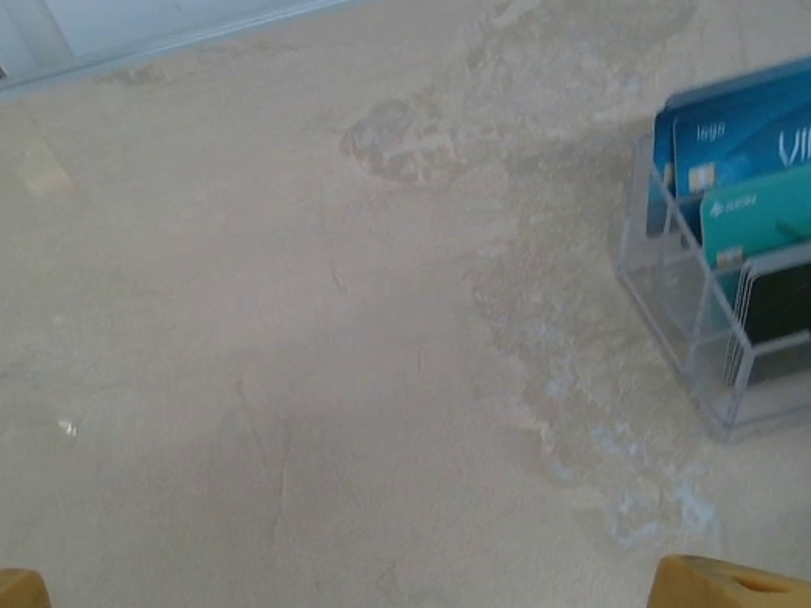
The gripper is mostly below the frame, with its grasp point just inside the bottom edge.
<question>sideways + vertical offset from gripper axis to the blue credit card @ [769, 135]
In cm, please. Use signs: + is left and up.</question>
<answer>(-17, 5)</answer>
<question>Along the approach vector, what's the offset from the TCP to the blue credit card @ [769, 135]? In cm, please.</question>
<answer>19</answer>
